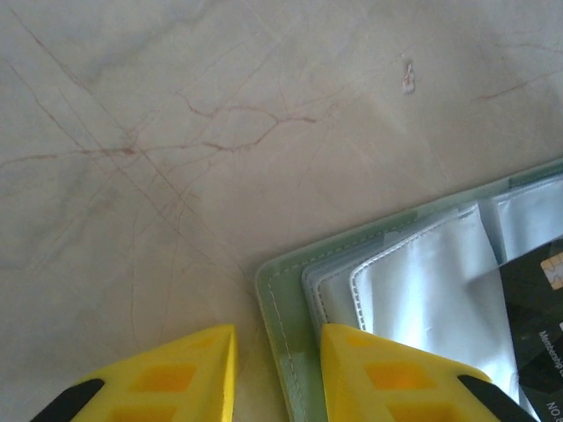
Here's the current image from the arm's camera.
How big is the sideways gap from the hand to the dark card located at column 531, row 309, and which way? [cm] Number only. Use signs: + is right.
8.3

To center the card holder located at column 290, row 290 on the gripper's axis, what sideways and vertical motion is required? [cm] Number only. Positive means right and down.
0.3, -1.1

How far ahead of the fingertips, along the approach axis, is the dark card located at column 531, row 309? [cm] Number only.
1.9

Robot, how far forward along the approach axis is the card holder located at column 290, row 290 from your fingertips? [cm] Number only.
0.9

